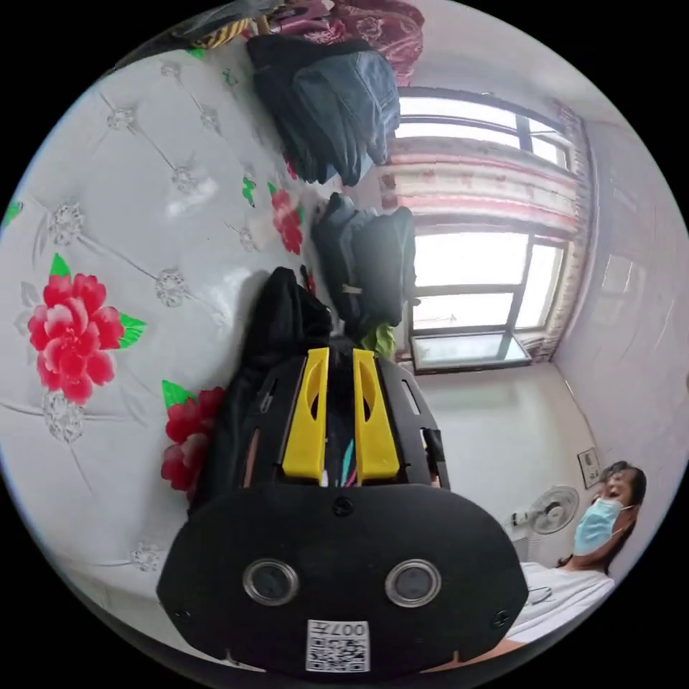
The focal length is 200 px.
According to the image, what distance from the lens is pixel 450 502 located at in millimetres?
45

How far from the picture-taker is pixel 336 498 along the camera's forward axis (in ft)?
0.157

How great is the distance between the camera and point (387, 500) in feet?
0.154

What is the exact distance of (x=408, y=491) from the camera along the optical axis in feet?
0.161

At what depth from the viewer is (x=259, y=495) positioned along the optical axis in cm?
4.6

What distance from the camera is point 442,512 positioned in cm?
4.3

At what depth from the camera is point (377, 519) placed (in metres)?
0.042

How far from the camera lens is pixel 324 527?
41 mm
